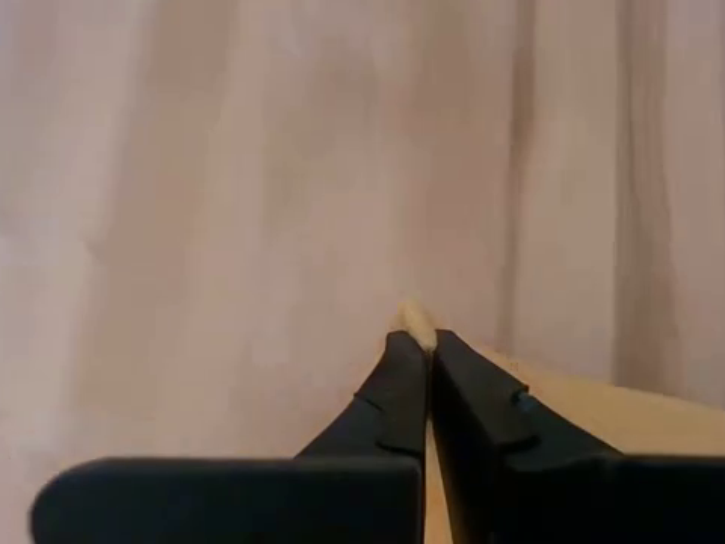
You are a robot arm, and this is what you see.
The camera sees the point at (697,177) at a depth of 230 mm.
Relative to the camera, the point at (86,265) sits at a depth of 250 mm.
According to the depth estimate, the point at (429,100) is 252 mm from the camera.
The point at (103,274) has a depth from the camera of 248 mm.
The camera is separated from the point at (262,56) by 266 mm.
